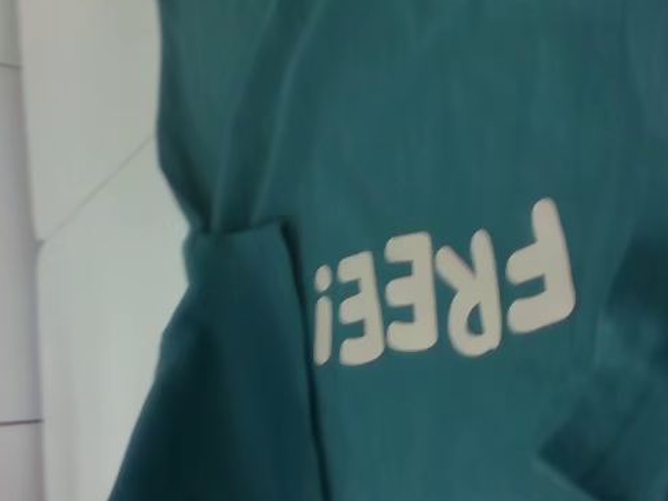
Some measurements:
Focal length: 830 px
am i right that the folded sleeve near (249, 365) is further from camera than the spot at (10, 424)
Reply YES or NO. NO
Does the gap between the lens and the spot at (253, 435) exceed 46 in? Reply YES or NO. NO
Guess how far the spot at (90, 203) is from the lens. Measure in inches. 29.8 in
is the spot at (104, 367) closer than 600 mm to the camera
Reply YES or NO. NO
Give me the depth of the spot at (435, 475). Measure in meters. 0.368 m
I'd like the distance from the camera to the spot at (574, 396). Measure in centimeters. 30.6 cm
